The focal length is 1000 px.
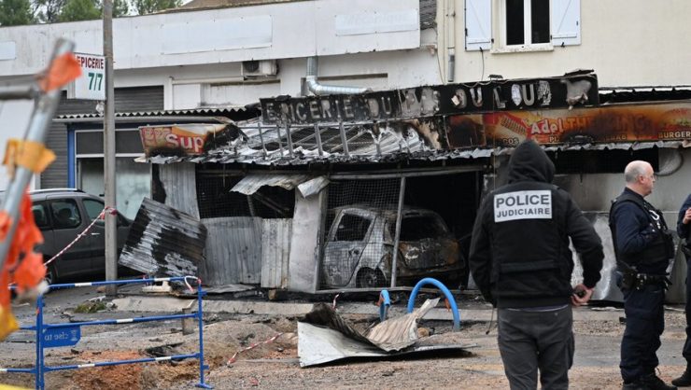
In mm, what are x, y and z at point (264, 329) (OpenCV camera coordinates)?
(-1054, 1761, 13000)

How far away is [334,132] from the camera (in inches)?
685

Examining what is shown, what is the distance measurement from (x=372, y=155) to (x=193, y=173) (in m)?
3.62

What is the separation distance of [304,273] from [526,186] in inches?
408

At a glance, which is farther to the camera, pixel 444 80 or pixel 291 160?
pixel 444 80

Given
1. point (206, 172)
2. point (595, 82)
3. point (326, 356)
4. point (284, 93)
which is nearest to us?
point (326, 356)

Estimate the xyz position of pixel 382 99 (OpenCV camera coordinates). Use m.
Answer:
(0.57, -1.49, 15.52)

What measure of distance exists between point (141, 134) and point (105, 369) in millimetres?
8223

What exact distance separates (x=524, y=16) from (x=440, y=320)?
7819 millimetres

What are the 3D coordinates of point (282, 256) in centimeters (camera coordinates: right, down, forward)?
(-105, 102, 1655)

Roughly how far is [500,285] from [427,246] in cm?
963

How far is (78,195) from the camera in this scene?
63.2 feet

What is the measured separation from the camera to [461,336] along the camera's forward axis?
40.3 ft

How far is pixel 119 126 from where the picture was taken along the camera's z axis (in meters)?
21.9

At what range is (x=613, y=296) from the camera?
14070 mm

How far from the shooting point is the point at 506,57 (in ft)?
64.2

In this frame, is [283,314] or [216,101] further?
[216,101]

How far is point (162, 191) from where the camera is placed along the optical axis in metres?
17.7

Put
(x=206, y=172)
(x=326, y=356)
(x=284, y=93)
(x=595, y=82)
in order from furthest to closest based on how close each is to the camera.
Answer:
(x=284, y=93), (x=206, y=172), (x=595, y=82), (x=326, y=356)

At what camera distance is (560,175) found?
15180mm

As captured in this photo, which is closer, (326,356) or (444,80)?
(326,356)

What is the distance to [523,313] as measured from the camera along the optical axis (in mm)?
6113

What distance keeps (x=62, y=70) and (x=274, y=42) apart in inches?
739
